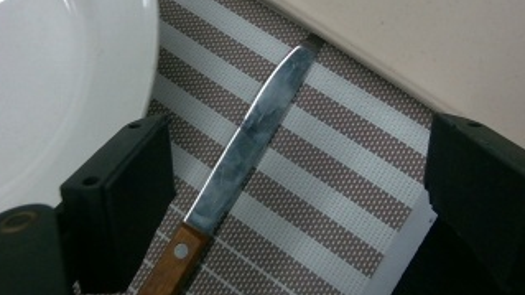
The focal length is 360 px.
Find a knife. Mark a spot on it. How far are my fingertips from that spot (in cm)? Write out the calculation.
Where the fingertips would meet: at (302, 132), depth ≈ 11.4 cm
Knife: at (247, 159), depth ≈ 16.0 cm
Ahead = object depth - fingertip depth = 16.0 - 11.4 = 4.6 cm
Right of the fingertips ≈ -2.0 cm
Down from the fingertips ≈ 1.5 cm
Total distance = √(ahead² + right² + down²) = √(4.6² + (-2.0)² + 1.5²) = 5.2 cm
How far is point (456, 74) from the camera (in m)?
0.161
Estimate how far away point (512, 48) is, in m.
0.162
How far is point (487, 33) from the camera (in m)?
0.163
